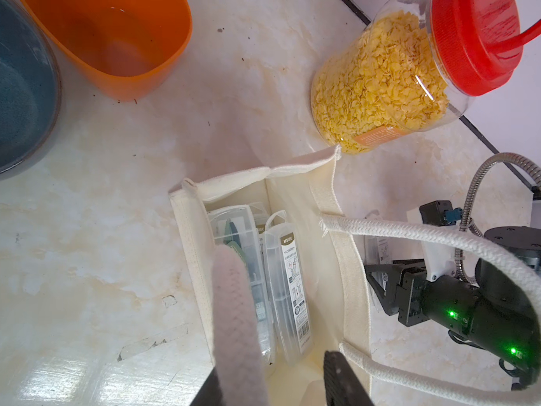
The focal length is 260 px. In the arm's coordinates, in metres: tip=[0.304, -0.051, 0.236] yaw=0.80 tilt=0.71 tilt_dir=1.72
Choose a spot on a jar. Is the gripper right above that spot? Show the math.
Jar: pixel (436, 52)
Where the gripper would land: (185, 288)
Gap right in the image ≈ 0.185 m
Gap up in the image ≈ 0.204 m
Image right, in the arm's axes = (cos(yaw), sin(yaw)) = (cos(0.80), sin(0.80)) = (0.697, 0.717)
Image up, in the arm's axes = (-sin(yaw), cos(yaw)) = (-0.717, 0.697)
Move = gap right × image right + gap up × image up = 0.185 × (0.697, 0.717) + 0.204 × (-0.717, 0.697) = (-0.017, 0.275) m
Target = tip + move = (0.304, -0.051) + (-0.017, 0.275) = (0.287, 0.224) m
Length of the move = √((-0.017)² + 0.275²) = 0.276 m
Lined up (within 0.02 m)? 0.276 ≥ 0.02, so no
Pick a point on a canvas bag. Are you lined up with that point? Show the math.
Canvas bag: pixel (314, 218)
Where the gripper would land: (185, 288)
Gap right in the image ≈ 0.096 m
Gap up in the image ≈ 0.066 m
Image right, in the arm's axes = (cos(yaw), sin(yaw)) = (cos(0.80), sin(0.80)) = (0.697, 0.717)
Image up, in the arm's axes = (-sin(yaw), cos(yaw)) = (-0.717, 0.697)
Move = gap right × image right + gap up × image up = 0.096 × (0.697, 0.717) + 0.066 × (-0.717, 0.697) = (0.020, 0.115) m
Target = tip + move = (0.304, -0.051) + (0.020, 0.115) = (0.324, 0.064) m
Length of the move = √(0.020² + 0.115²) = 0.117 m
Lined up (within 0.02 m)? 0.117 ≥ 0.02, so no
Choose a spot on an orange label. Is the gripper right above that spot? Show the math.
Orange label: pixel (384, 133)
Where the gripper would land: (185, 288)
Gap right in the image ≈ 0.218 m
Gap up in the image ≈ 0.171 m
Image right, in the arm's axes = (cos(yaw), sin(yaw)) = (cos(0.80), sin(0.80)) = (0.697, 0.717)
Image up, in the arm's axes = (-sin(yaw), cos(yaw)) = (-0.717, 0.697)
Move = gap right × image right + gap up × image up = 0.218 × (0.697, 0.717) + 0.171 × (-0.717, 0.697) = (0.029, 0.275) m
Target = tip + move = (0.304, -0.051) + (0.029, 0.275) = (0.333, 0.224) m
Length of the move = √(0.029² + 0.275²) = 0.277 m
Lined up (within 0.02 m)? 0.277 ≥ 0.02, so no
